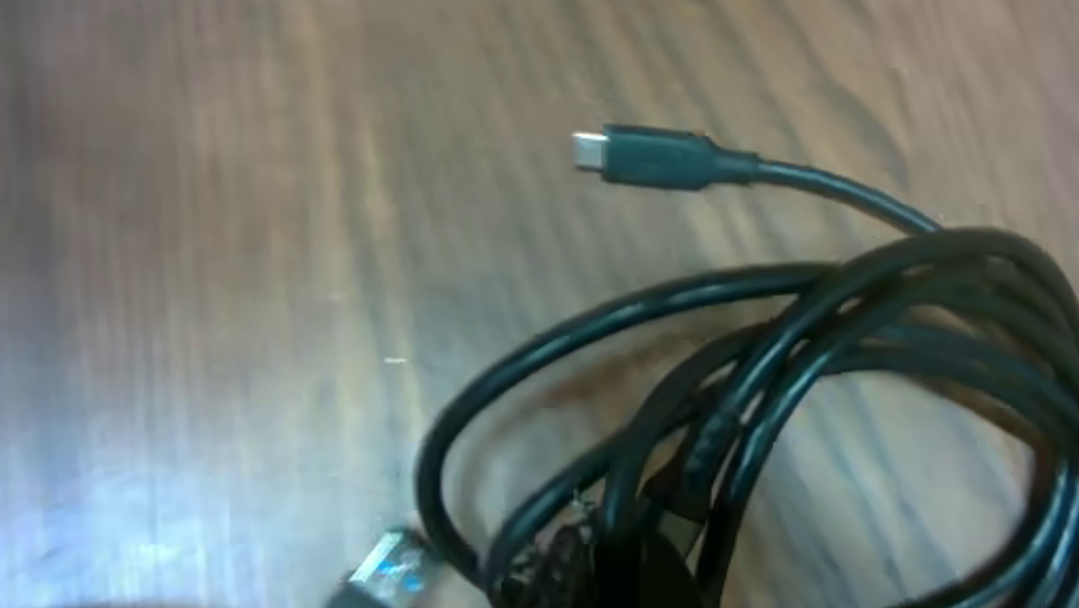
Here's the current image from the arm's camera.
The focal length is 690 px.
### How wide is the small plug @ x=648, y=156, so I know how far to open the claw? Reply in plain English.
Looks like 0.013 m.

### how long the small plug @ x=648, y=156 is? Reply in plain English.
That's around 0.042 m.

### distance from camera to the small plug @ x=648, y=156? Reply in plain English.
I'd say 0.157 m.

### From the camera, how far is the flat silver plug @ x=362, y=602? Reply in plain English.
Approximately 0.139 m.

